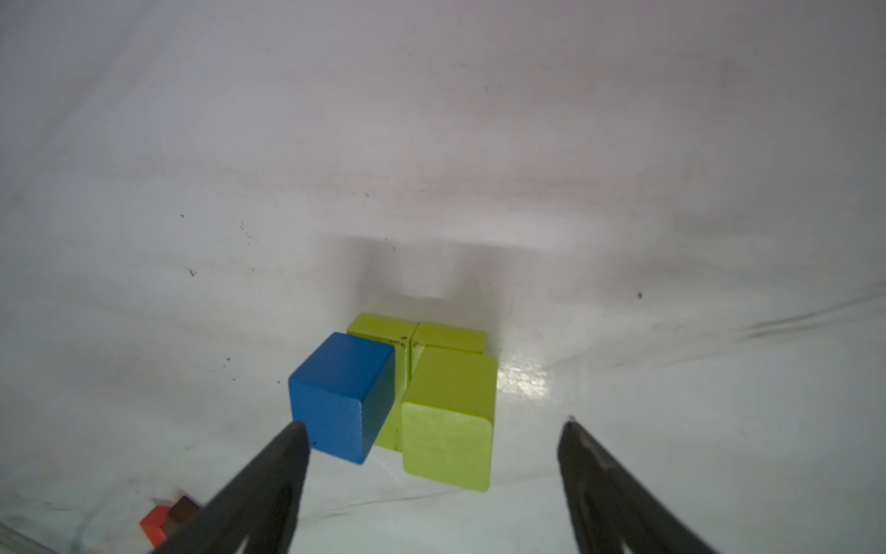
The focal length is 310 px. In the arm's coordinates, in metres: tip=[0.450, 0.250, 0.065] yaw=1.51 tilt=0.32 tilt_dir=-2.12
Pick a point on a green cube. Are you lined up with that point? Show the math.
Green cube: pixel (438, 335)
Where the gripper would land: (433, 428)
Error right in the image ≈ -0.008 m
Error up in the image ≈ 0.010 m
Image right, in the arm's axes = (cos(yaw), sin(yaw)) = (cos(1.51), sin(1.51)) = (0.061, 0.998)
Image up, in the arm's axes = (-sin(yaw), cos(yaw)) = (-0.998, 0.061)
Move = error right * image right + error up * image up = -0.008 * (0.061, 0.998) + 0.010 * (-0.998, 0.061) = (-0.010, -0.007) m
Target = tip + move = (0.450, 0.250) + (-0.010, -0.007) = (0.440, 0.243) m
Distance to move = sqrt((-0.010)^2 + (-0.007)^2) = 0.012 m
Lined up (within 0.02 m)? 0.012 < 0.02, so yes
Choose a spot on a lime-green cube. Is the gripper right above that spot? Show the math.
Lime-green cube: pixel (450, 393)
Where the gripper would land: (433, 428)
Error right in the image ≈ 0.004 m
Error up in the image ≈ 0.008 m
Image right, in the arm's axes = (cos(yaw), sin(yaw)) = (cos(1.51), sin(1.51)) = (0.061, 0.998)
Image up, in the arm's axes = (-sin(yaw), cos(yaw)) = (-0.998, 0.061)
Move = error right * image right + error up * image up = 0.004 * (0.061, 0.998) + 0.008 * (-0.998, 0.061) = (-0.008, 0.004) m
Target = tip + move = (0.450, 0.250) + (-0.008, 0.004) = (0.442, 0.254) m
Distance to move = sqrt((-0.008)^2 + 0.004^2) = 0.009 m
Lined up (within 0.02 m)? 0.009 < 0.02, so yes
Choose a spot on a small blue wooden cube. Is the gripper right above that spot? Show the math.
Small blue wooden cube: pixel (343, 382)
Where the gripper would land: (433, 428)
Error right in the image ≈ -0.034 m
Error up in the image ≈ 0.006 m
Image right, in the arm's axes = (cos(yaw), sin(yaw)) = (cos(1.51), sin(1.51)) = (0.061, 0.998)
Image up, in the arm's axes = (-sin(yaw), cos(yaw)) = (-0.998, 0.061)
Move = error right * image right + error up * image up = -0.034 * (0.061, 0.998) + 0.006 * (-0.998, 0.061) = (-0.008, -0.034) m
Target = tip + move = (0.450, 0.250) + (-0.008, -0.034) = (0.442, 0.216) m
Distance to move = sqrt((-0.008)^2 + (-0.034)^2) = 0.035 m
Lined up (within 0.02 m)? 0.035 >= 0.02, so no
